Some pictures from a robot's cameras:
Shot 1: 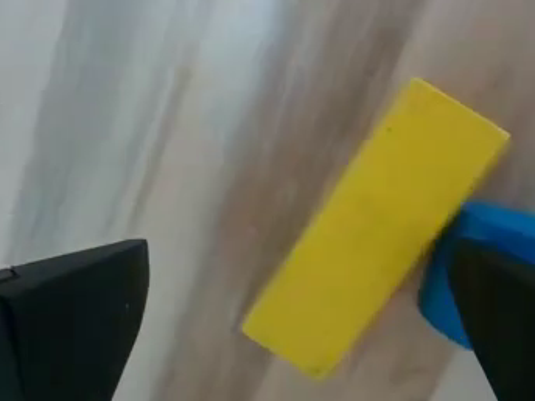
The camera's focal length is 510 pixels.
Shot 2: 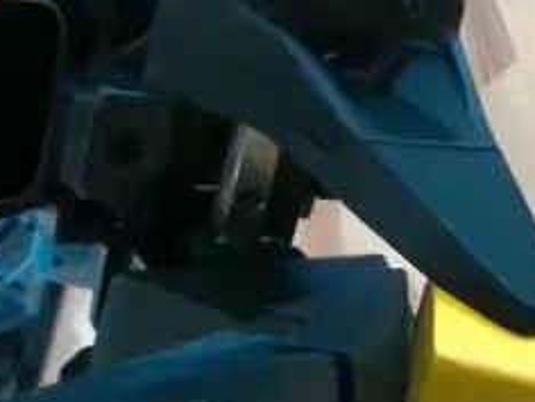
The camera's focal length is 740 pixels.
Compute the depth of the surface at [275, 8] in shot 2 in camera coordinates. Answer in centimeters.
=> 12.4 cm.
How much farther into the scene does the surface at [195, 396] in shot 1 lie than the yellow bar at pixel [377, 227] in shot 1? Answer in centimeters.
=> 3.8 cm.
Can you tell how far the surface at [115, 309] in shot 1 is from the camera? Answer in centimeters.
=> 8.6 cm.
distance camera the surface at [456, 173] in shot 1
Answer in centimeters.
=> 11.4 cm.
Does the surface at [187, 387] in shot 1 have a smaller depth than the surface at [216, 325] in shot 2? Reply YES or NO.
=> NO.
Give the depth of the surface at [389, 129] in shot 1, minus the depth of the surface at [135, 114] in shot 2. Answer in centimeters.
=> -2.9 cm.
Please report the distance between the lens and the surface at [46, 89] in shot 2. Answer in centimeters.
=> 15.0 cm.
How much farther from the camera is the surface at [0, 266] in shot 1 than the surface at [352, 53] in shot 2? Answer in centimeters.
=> 2.9 cm.
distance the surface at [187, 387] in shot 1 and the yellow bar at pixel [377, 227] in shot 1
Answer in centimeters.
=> 8.1 cm.
